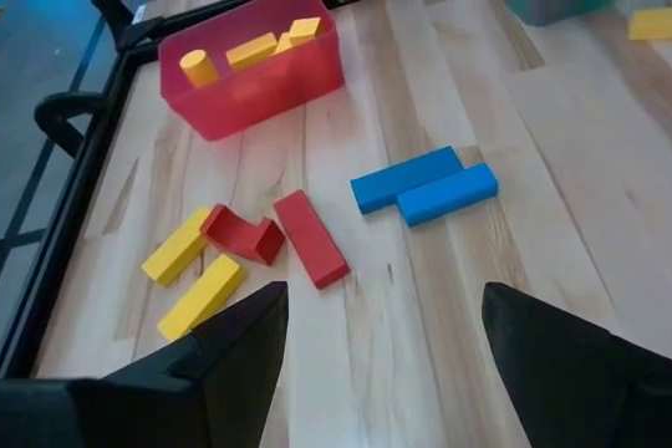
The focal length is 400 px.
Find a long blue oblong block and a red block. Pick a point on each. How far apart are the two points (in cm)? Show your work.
Long blue oblong block: pixel (438, 198), depth ≈ 31.4 cm
Red block: pixel (316, 250), depth ≈ 31.5 cm
Offset across the image ≈ 10.3 cm
Depth offset = 31.5 - 31.4 = 0.1 cm
Total distance = √(offset across the image² + depth offset²) = √(10.3² + 0.1²) = 10.3 cm
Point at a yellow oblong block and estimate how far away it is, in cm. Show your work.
Pixel: (203, 300)
Edge pixels: (168, 339), (236, 263)
Size in pixels = √((236 - 168)² + (339 - 263)²) = 102 px
True size ≈ 7.5 cm
Distance = focal length × true size / size in pixels = 400 × 7.5 / 102 = 29.4 cm
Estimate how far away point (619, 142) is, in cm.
31.8
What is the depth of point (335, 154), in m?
0.386
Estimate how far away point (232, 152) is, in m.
0.423
